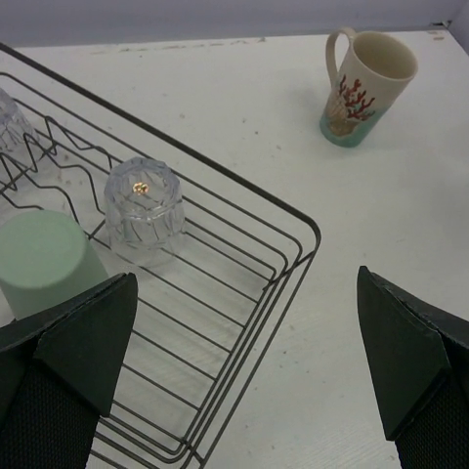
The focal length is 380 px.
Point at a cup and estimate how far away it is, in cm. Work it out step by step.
Location: (352, 111)
Edge pixels: (365, 136), (373, 31)
Size in pixels = sqrt((373 - 365)^2 + (136 - 31)^2) = 105 px
Physical size ≈ 13.7 cm
Depth = focal length * physical size / size in pixels = 380 * 13.7 / 105 = 49.6 cm
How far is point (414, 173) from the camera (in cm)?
58.8
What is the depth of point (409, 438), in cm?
9.6
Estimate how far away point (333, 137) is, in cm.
56.6
